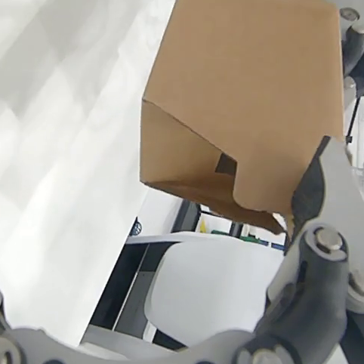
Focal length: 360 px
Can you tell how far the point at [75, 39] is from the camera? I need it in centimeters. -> 24.9 cm
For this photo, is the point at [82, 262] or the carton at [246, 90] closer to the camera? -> the carton at [246, 90]
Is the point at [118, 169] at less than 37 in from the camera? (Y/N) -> Y
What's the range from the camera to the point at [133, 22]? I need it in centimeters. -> 32.9 cm
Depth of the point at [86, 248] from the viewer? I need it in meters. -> 0.346 m
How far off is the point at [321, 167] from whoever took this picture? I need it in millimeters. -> 114 mm
